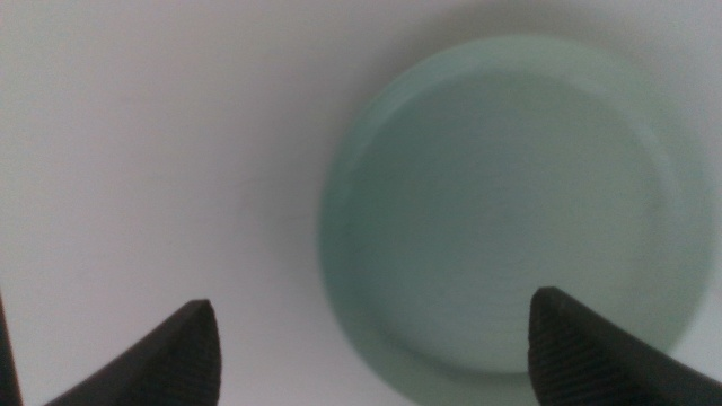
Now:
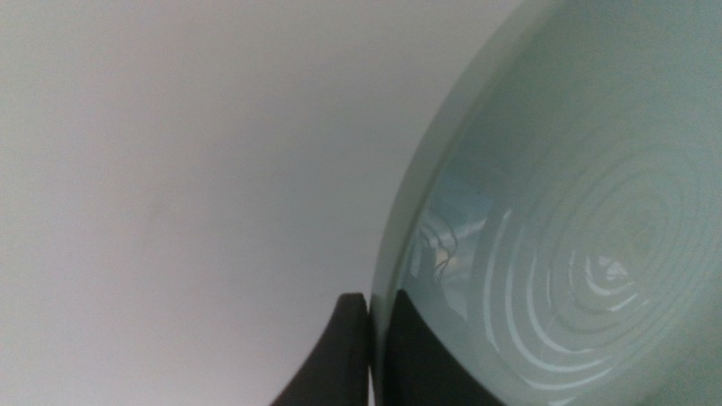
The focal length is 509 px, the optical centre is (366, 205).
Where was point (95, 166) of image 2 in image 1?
[209, 158]
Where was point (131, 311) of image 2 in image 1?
[234, 296]
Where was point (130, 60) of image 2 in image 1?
[242, 61]
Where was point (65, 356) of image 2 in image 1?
hidden
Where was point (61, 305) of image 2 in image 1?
[174, 287]
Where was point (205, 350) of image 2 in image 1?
[300, 338]
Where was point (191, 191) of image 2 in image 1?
[291, 182]
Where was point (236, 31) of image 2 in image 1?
[335, 31]
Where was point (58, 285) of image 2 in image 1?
[172, 269]
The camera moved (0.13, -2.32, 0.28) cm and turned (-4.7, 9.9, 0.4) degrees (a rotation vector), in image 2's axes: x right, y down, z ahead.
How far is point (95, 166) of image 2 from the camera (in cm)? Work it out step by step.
Same point in image 1: (209, 158)
Lens distortion: small
Without the rotation = (209, 158) rotated by (4.7, -9.9, -0.4) degrees = (103, 112)
Disparity in y = 112 - 166 = -54 px
Pixels from centre = 112 - 205 = -93 px
Depth = (focal length * move down - pixels from centre * move ahead) / disparity = (509 * (-2.32) - (-93) * 0.28) / (-54) = (-1180.88 - (-26.04)) / (-54) = -1154.84 / (-54) = 21.4 cm
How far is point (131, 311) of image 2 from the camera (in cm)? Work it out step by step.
Same point in image 1: (234, 296)
Lens distortion: small
Without the rotation = (234, 296) rotated by (4.7, -9.9, -0.4) degrees = (137, 259)
Disparity in y = 259 - 311 = -52 px
Pixels from centre = 259 - 205 = 54 px
Depth = (focal length * move down - pixels from centre * move ahead) / disparity = (509 * (-2.32) - 54 * 0.28) / (-52) = (-1180.88 - 15.12) / (-52) = -1196 / (-52) = 23.0 cm
